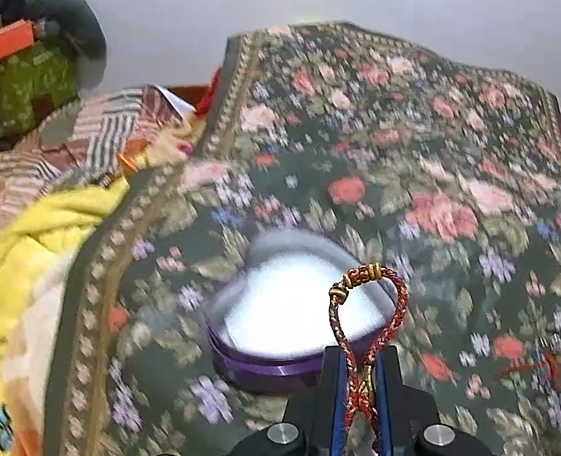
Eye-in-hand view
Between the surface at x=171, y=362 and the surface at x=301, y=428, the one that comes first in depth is the surface at x=301, y=428.
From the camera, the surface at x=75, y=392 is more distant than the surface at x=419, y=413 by 13.4 centimeters.
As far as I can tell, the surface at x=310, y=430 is 7.9 centimeters from the camera.
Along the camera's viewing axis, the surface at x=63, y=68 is 134.4 centimeters out.
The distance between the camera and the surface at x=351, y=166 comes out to 34.0 centimeters.
